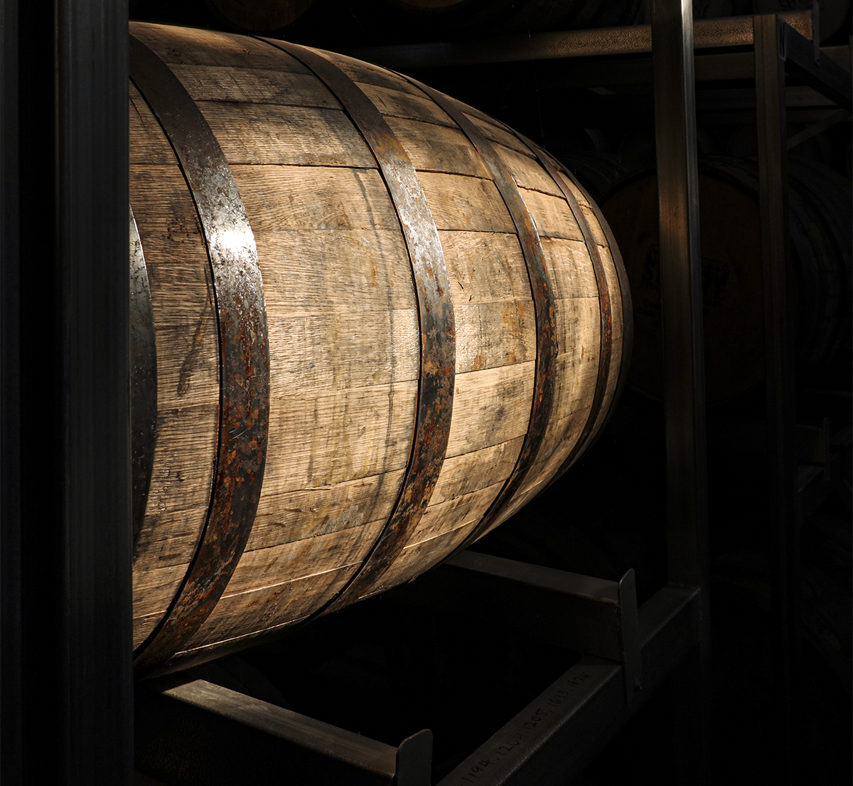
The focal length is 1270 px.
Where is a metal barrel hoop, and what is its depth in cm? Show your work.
Location: (430, 319)
Opposite edges: (328, 59), (379, 580)
Size in the image = √((379 - 328)² + (580 - 59)²) = 523 px
Real size ≈ 60.1 cm
Depth = focal length × real size / size in the image = 1270 × 60.1 / 523 = 145.9 cm
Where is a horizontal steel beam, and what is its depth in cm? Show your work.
Location: (568, 44)
Opposite edges: (353, 55), (810, 24)
Size in the image = √((810 - 353)² + (55 - 24)²) = 458 px
Real size ≈ 99.4 cm
Depth = focal length × real size / size in the image = 1270 × 99.4 / 458 = 275.6 cm
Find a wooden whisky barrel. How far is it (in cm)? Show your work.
Location: (340, 336)
Opposite edges: (293, 622), (380, 69)
Size in the image = √((380 - 293)² + (622 - 69)²) = 560 px
Real size ≈ 62.1 cm
Depth = focal length × real size / size in the image = 1270 × 62.1 / 560 = 140.8 cm
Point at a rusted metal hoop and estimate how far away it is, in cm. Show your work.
Location: (232, 355)
Opposite edges: (142, 43), (197, 628)
Size in the image = √((197 - 142)² + (628 - 43)²) = 588 px
Real size ≈ 59.9 cm
Depth = focal length × real size / size in the image = 1270 × 59.9 / 588 = 129.4 cm
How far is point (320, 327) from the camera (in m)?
1.34
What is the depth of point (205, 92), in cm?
137.9
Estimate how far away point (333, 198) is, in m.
1.39
